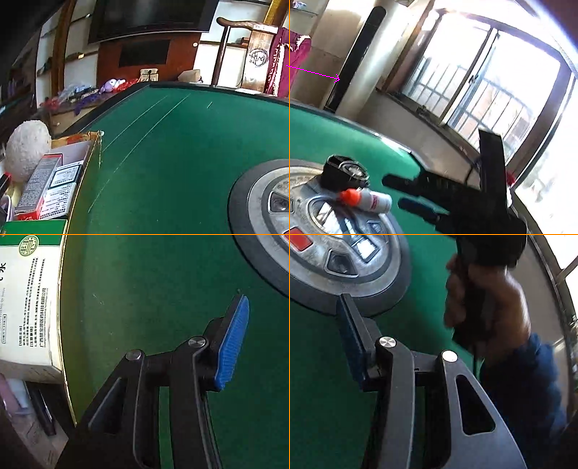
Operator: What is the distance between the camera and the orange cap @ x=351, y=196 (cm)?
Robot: 25.5
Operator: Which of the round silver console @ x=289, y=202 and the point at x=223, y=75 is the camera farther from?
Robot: point at x=223, y=75
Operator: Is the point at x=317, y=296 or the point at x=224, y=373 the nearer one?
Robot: point at x=224, y=373
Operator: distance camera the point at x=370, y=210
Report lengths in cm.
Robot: 26.6
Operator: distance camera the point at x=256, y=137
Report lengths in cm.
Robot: 31.2
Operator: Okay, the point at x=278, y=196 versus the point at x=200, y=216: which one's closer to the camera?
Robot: point at x=200, y=216
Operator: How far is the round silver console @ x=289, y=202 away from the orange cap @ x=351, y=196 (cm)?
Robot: 7.7
